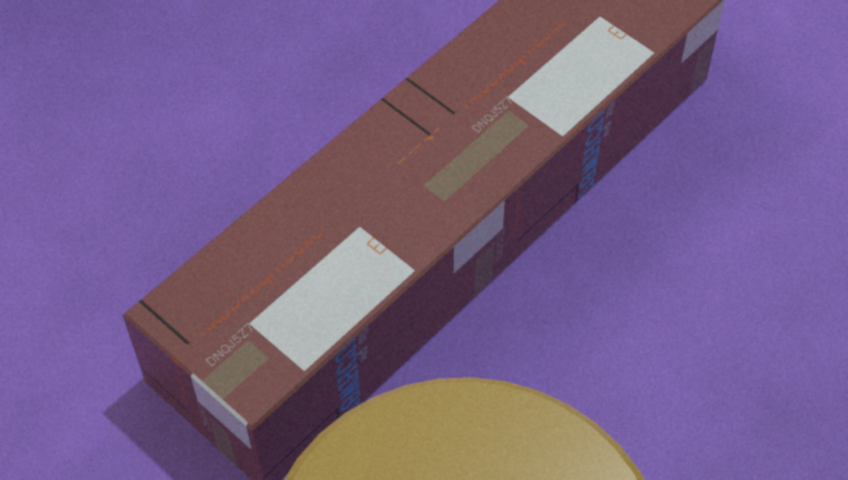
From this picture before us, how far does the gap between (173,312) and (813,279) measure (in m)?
0.182

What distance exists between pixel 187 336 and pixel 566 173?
118mm

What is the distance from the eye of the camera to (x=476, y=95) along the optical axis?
43.3 cm

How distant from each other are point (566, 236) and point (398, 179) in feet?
0.203

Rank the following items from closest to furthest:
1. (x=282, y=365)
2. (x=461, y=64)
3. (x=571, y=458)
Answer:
(x=571, y=458)
(x=282, y=365)
(x=461, y=64)

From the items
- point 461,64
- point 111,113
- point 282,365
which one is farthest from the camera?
point 111,113

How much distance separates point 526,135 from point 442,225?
37 mm

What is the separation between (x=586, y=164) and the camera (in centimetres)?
44.7

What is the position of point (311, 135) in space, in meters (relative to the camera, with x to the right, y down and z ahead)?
(-0.034, -0.032, 0.474)

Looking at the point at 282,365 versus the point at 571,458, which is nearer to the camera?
the point at 571,458

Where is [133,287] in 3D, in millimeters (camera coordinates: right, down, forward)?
(-83, 14, 445)

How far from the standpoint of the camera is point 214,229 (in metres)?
0.456

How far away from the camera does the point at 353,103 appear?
18.92 inches

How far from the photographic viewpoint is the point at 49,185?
465mm

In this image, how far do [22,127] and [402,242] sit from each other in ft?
0.462

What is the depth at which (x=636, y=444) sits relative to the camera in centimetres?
41.7

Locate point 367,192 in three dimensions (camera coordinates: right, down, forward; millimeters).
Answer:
(-15, -13, 416)

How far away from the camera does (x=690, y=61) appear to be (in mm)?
462

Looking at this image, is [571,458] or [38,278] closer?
[571,458]

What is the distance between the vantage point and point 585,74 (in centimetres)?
43.7

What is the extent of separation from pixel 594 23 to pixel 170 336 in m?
0.152

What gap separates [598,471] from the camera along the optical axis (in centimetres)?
29.1

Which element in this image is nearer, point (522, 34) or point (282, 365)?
point (282, 365)
